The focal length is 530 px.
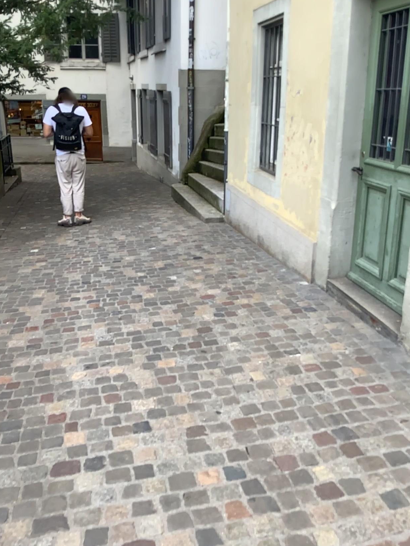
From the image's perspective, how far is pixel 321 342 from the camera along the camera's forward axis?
10.5 feet

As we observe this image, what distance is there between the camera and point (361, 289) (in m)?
3.86

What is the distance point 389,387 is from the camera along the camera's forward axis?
2.67 m

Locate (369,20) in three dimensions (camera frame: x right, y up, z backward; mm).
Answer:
(1094, 1683, -3472)

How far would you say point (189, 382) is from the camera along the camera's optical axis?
2.81 m

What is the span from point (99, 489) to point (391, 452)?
118cm

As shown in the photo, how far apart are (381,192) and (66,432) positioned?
249cm

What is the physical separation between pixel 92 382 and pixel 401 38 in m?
2.70

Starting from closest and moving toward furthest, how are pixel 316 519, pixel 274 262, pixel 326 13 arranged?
pixel 316 519 < pixel 326 13 < pixel 274 262

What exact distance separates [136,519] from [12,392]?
3.99 feet

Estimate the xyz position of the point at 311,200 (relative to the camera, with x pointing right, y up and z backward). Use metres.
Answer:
(0.84, 0.57, -4.15)

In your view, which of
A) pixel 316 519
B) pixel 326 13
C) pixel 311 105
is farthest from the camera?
pixel 311 105

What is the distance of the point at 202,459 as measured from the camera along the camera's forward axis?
7.19ft

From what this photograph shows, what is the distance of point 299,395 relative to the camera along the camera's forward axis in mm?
2645

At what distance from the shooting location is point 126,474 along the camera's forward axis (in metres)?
2.12

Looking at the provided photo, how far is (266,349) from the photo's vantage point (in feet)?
10.3

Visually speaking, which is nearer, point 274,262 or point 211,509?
point 211,509

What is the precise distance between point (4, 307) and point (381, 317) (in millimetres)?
2744

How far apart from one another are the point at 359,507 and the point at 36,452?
4.37 ft

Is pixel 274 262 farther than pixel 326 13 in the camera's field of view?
Yes

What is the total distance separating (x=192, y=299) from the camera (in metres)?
3.98

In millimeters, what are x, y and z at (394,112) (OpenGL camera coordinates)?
(1184, 1003, -3285)
